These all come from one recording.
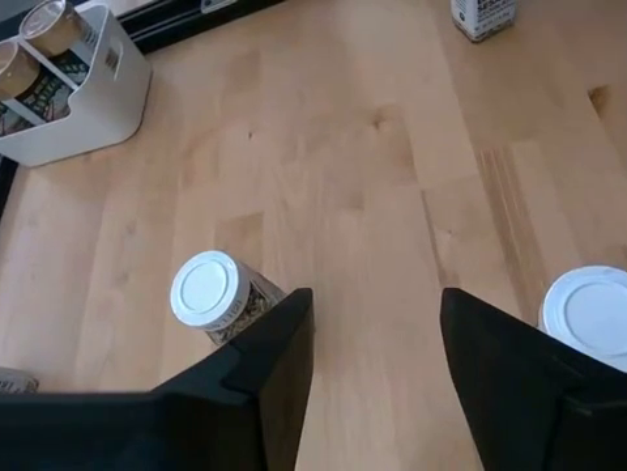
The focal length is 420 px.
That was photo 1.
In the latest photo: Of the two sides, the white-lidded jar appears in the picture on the right.
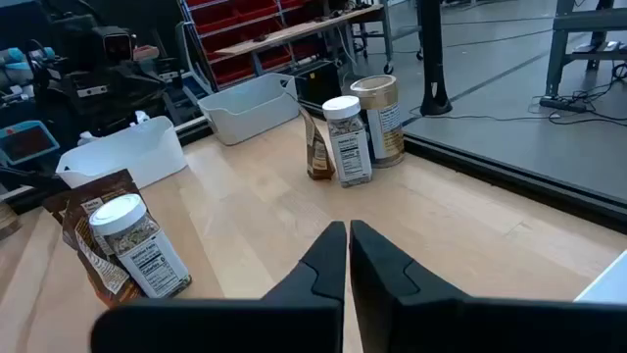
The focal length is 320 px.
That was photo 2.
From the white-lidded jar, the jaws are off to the right as seen in the photo.
